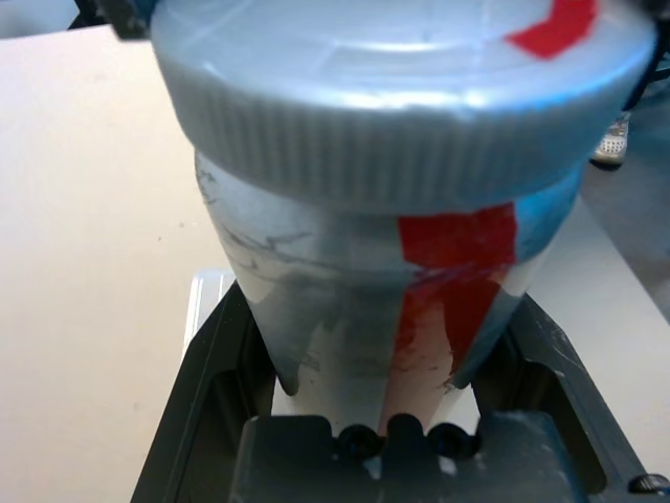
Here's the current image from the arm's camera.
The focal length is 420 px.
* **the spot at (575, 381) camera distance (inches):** 3
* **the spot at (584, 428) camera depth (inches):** 3
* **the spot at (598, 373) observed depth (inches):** 8
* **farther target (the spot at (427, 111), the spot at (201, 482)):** spot at (201, 482)
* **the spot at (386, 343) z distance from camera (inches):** 3
